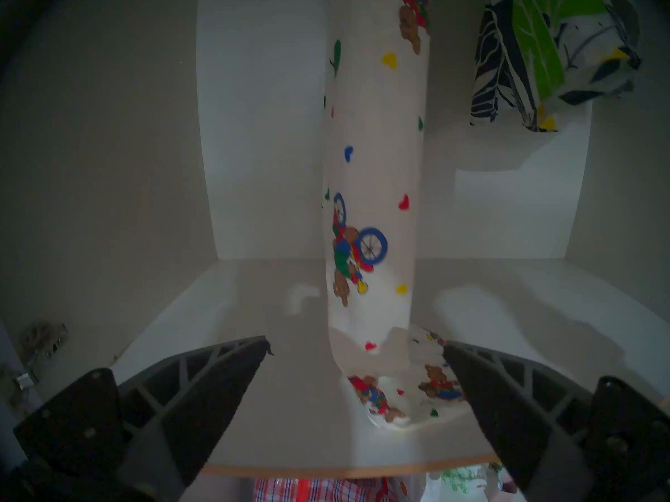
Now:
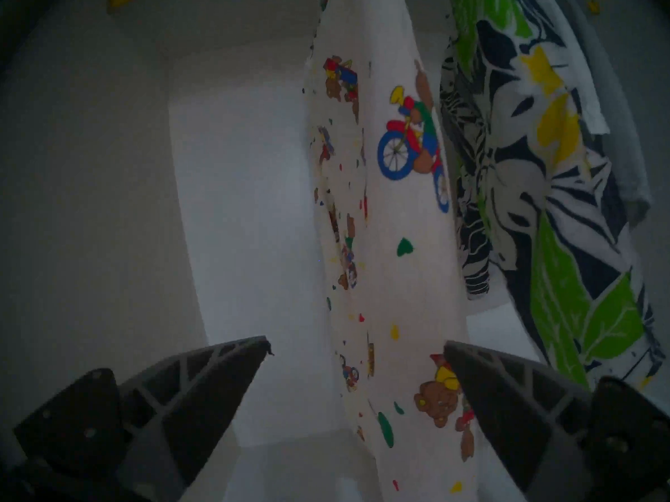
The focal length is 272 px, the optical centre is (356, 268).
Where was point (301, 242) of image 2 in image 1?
[311, 48]
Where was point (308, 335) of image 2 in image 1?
[303, 149]
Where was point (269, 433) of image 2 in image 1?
[250, 248]
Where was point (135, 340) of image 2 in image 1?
[132, 89]
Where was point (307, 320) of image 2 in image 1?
[304, 133]
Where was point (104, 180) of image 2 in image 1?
out of view
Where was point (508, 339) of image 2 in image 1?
[506, 210]
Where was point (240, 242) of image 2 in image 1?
[249, 40]
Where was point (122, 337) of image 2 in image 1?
[121, 78]
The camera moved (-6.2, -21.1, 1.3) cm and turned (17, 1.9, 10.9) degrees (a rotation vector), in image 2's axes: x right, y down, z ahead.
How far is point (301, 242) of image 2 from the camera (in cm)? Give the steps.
Same point in image 1: (311, 48)
Lens distortion: too large to triangulate
Depth ~ 60.8 cm
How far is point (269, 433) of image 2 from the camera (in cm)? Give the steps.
Same point in image 1: (250, 248)
Lens distortion: too large to triangulate
Depth ~ 64.1 cm
